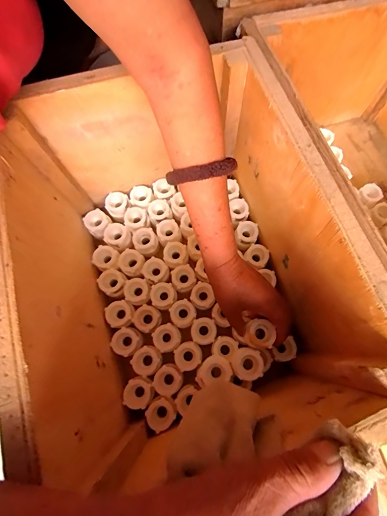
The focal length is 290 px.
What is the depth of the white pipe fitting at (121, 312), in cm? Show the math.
Edges: (104, 311), (134, 311)
Physical size ≈ 4.4 cm
Apparent size = 134 − 104 = 30 px
Depth = focal length × physical size ÷ apparent size = 290 × 4.4 ÷ 30 = 42.5 cm
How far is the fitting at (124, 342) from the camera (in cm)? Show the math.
Edges: (110, 341), (143, 341)
Physical size ≈ 4.7 cm
Apparent size = 143 − 110 = 33 px
Depth = focal length × physical size ÷ apparent size = 290 × 4.7 ÷ 33 = 41.3 cm
